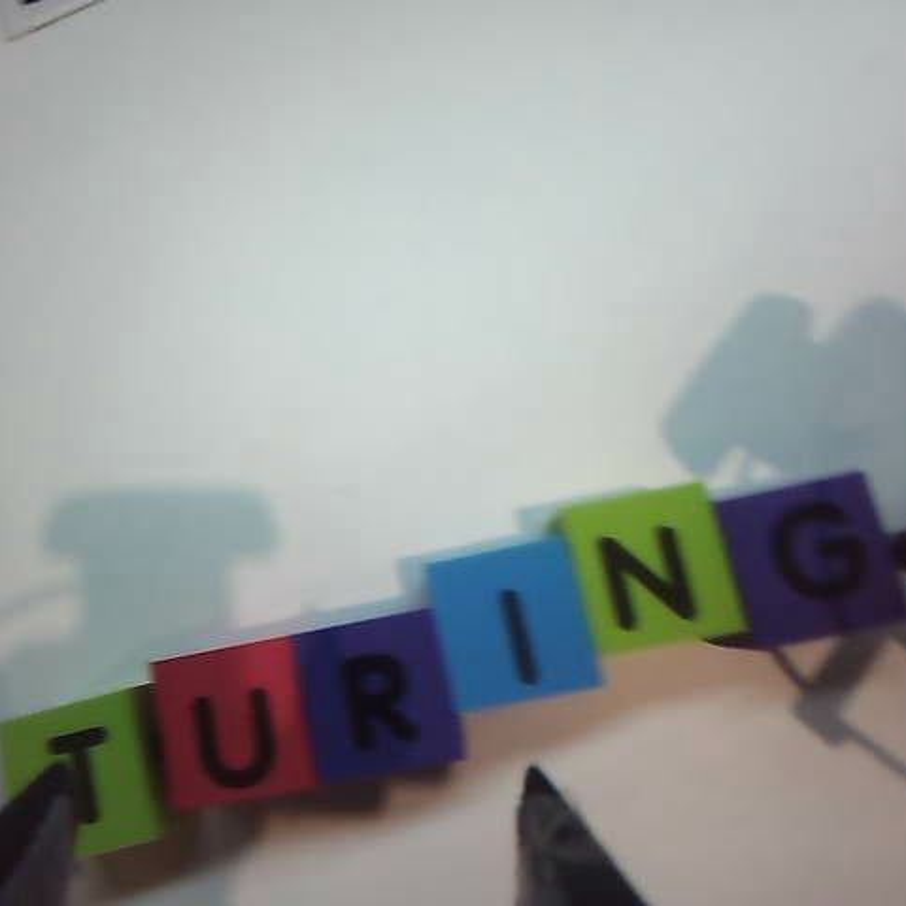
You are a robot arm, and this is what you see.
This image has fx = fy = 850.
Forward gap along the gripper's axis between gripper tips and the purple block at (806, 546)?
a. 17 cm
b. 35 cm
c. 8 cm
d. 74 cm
a
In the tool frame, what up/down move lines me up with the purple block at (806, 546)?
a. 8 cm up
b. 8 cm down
b
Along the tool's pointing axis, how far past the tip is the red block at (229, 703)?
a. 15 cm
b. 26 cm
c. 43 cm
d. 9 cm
a
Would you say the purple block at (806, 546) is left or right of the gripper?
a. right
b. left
a
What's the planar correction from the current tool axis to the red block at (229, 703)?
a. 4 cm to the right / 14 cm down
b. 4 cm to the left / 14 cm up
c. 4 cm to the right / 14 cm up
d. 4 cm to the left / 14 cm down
d
